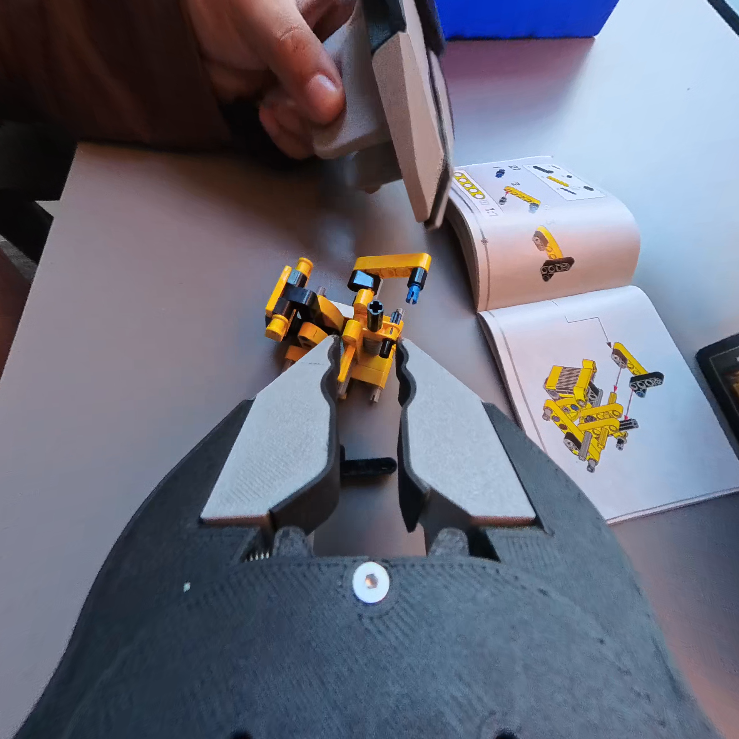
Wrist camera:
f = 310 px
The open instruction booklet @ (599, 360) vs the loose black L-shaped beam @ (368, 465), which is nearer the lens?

The loose black L-shaped beam

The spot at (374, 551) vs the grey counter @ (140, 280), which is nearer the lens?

The spot at (374, 551)

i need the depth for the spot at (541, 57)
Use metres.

0.279 metres

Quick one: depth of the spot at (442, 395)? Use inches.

3.8 inches

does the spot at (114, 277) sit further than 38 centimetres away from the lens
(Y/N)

N

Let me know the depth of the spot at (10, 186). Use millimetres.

263 millimetres

